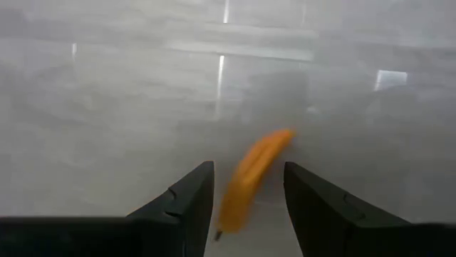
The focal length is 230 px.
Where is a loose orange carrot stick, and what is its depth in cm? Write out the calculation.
Position in the image: (253, 179)
Endpoints: (233, 173), (258, 187)
Apparent size = sqrt((258 - 233)^2 + (187 - 173)^2) = 29 px
True size: about 1.5 cm
Distance = focal length * true size / apparent size = 230 * 1.5 / 29 = 11.9 cm
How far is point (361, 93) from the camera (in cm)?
10.5
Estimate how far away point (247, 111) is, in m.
0.115
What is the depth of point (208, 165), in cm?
9.8
